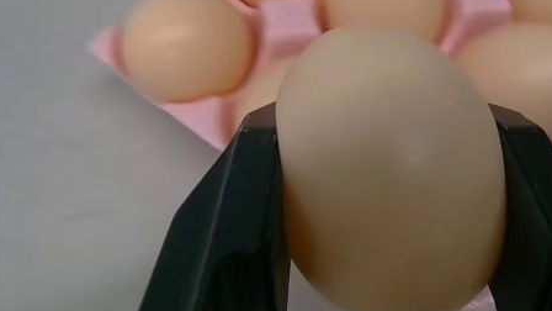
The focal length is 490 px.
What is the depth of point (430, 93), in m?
0.073
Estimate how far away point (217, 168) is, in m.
0.072
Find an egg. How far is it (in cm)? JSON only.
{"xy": [388, 141], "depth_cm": 7.0}
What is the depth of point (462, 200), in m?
0.070
